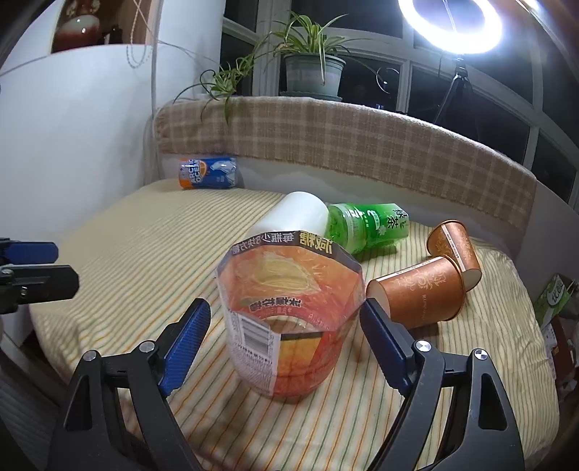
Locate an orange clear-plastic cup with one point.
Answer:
(290, 326)

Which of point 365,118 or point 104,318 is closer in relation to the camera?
point 104,318

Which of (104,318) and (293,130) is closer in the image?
(104,318)

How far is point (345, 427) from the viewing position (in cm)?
11.4

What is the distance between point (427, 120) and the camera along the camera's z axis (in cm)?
82.4

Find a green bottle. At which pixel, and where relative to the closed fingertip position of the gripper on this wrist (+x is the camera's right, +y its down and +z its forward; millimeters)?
[369,225], offset (99, -55, 124)

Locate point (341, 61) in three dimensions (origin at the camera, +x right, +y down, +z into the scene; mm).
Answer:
(127, -411, 377)

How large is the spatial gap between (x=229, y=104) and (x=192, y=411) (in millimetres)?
490

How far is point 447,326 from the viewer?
0.604 ft

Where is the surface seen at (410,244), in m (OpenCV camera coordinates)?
(0.200, 0.006, 0.315)

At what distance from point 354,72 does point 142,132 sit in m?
1.00

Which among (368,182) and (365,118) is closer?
(365,118)

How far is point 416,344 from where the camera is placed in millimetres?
69

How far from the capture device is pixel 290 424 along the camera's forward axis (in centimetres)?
11.8

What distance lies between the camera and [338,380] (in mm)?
148

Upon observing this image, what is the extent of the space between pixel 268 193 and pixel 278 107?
6.80 inches

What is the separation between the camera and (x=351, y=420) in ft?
0.39

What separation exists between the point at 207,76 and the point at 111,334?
29.12 inches

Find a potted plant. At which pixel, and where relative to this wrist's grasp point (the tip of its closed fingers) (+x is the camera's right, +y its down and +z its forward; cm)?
(313,71), offset (6.0, -40.9, 25.3)

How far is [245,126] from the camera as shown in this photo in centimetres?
40.3
